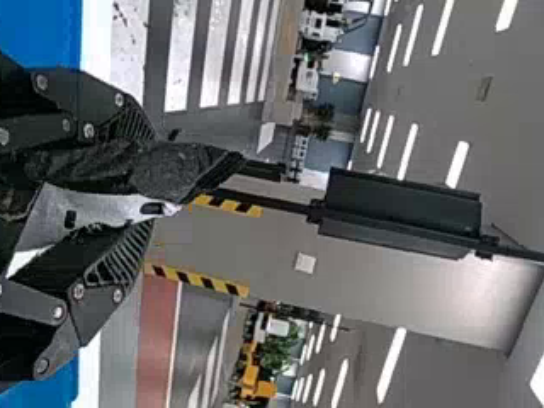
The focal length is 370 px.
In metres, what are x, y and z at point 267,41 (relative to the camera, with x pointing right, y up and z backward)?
(-0.056, 2.328, -5.235)

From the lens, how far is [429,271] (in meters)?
2.360

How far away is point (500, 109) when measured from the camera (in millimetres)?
3254

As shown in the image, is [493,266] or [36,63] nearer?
[36,63]

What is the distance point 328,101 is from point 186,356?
8.773 m

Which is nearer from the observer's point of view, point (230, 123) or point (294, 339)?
point (230, 123)

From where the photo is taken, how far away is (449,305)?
2410mm

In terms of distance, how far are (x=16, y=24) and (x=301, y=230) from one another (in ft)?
6.995

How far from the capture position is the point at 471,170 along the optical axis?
3.601 m

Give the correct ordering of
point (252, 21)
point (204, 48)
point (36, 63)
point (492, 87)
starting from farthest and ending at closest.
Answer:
point (252, 21) → point (492, 87) → point (204, 48) → point (36, 63)

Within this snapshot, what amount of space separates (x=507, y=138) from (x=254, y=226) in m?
2.317

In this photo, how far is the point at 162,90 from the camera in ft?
7.735

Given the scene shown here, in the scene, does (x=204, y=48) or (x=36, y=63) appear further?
(x=204, y=48)

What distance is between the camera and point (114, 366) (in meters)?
2.784

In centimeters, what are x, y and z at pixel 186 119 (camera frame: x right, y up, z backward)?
(-65.8, 65.1, -284.6)

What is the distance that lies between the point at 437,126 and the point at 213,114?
3.095m

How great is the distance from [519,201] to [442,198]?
1.518 meters

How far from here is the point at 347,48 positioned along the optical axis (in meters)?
10.674

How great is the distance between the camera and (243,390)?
8.412 meters

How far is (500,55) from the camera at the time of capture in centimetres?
345.9

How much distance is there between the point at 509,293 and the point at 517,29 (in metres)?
2.424

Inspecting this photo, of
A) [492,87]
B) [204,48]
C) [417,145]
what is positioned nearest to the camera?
[204,48]

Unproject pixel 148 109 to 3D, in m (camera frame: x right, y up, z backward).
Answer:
(-0.740, 0.570, -2.226)
